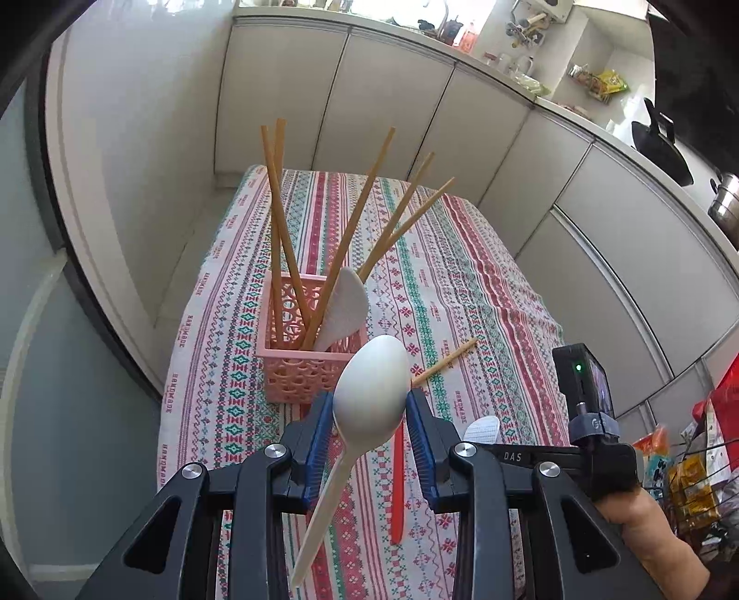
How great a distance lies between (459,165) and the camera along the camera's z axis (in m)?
1.063

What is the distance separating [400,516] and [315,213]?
0.462m

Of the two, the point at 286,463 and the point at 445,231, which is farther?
the point at 445,231

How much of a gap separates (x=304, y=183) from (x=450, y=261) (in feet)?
1.089

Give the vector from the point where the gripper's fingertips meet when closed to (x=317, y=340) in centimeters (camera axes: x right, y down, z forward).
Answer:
(-4.5, -2.1, 10.3)

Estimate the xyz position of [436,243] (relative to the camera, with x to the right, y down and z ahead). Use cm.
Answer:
(12.5, -15.4, 52.0)

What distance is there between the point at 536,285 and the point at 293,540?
42.97 inches

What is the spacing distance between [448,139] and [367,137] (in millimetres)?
333

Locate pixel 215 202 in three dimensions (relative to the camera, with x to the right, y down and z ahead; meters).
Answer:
(-0.603, -0.468, 0.907)

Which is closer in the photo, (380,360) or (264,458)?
(264,458)

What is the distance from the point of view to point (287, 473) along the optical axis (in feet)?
0.241

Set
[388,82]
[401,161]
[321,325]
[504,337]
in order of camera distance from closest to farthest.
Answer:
[321,325], [504,337], [388,82], [401,161]

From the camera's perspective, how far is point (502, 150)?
3.289ft

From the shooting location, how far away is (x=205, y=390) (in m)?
0.235

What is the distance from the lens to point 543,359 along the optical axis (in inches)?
16.16

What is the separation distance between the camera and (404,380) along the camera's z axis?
5.01 inches

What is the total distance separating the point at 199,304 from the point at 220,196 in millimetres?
908

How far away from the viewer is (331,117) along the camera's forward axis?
2.713 ft

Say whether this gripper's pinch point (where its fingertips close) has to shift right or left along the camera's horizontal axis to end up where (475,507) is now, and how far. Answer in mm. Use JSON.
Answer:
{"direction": "right", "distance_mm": 26}

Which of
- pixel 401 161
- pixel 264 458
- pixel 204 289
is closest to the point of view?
pixel 264 458

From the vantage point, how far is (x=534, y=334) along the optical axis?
0.439 metres

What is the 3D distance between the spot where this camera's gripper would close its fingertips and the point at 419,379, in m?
0.193

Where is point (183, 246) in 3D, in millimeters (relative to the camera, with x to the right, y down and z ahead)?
(-591, -244, 732)

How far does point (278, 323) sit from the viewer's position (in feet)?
0.724

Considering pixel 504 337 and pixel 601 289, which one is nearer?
pixel 504 337

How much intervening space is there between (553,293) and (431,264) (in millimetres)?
680

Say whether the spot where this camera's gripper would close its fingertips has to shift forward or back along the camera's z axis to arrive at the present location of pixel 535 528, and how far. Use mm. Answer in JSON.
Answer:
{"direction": "back", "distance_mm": 79}
